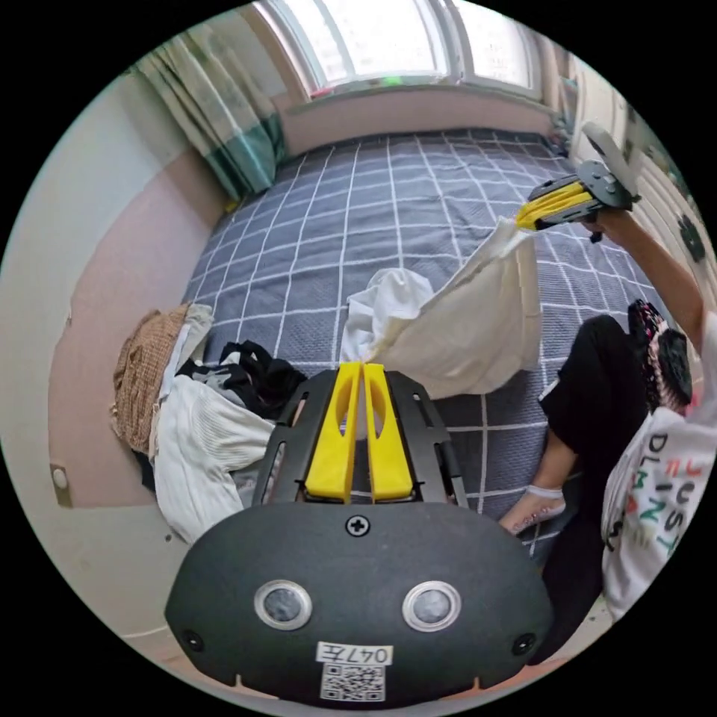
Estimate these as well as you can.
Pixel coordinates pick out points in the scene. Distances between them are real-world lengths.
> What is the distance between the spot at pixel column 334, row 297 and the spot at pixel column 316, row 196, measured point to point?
67.1cm
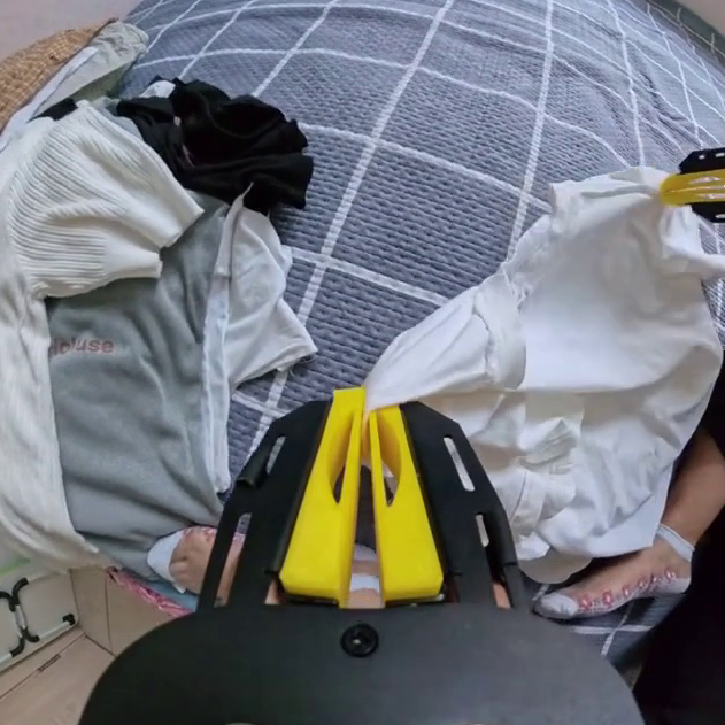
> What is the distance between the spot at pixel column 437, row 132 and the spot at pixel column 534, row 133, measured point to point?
14.3cm
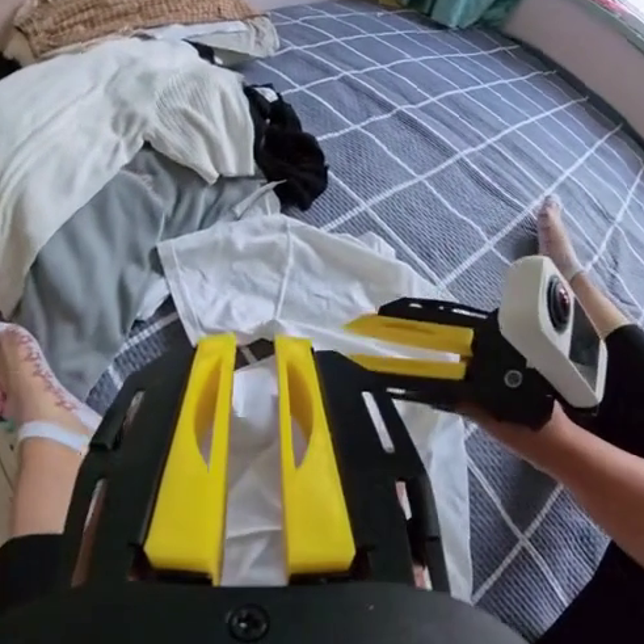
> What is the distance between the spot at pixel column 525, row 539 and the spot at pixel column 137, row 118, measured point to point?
85.4cm
